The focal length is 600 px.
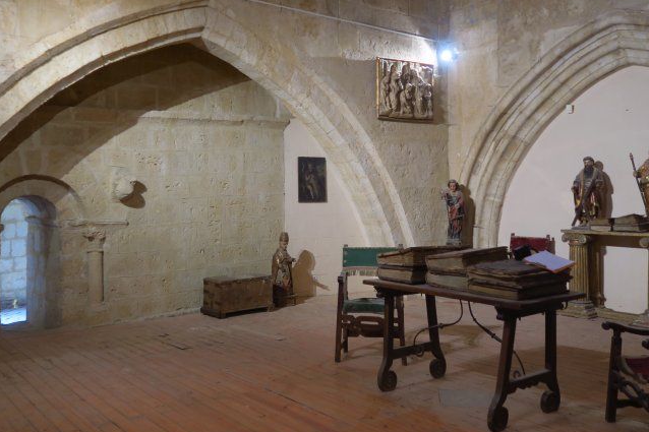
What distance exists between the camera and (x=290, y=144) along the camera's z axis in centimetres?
741

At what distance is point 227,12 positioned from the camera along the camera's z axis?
5803 millimetres

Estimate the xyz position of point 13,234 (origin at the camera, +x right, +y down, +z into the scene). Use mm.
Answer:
(-4634, 276, 8673)

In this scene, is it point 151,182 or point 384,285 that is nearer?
point 384,285

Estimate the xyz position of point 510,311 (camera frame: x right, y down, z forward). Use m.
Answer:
(0.93, 0.48, 3.12)

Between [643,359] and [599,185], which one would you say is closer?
[643,359]

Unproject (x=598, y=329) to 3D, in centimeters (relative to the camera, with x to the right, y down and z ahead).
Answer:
(248, 103, 568)

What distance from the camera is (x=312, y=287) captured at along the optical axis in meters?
7.53

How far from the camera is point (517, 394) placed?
381 cm

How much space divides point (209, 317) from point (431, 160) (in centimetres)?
332

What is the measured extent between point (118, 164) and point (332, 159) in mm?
2425

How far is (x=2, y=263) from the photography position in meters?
8.45

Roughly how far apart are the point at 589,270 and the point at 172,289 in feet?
14.2

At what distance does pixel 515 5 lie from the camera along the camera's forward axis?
23.0 ft

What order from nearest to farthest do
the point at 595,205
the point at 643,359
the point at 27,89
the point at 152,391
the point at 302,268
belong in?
1. the point at 643,359
2. the point at 152,391
3. the point at 27,89
4. the point at 595,205
5. the point at 302,268

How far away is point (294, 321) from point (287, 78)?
253 centimetres

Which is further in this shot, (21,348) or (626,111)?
(626,111)

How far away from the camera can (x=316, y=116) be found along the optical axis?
6.61 meters

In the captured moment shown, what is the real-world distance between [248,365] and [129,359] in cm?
97

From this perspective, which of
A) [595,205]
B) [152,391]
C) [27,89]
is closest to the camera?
[152,391]

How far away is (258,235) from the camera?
7167mm

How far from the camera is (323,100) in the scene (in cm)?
663

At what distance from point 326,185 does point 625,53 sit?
3558mm
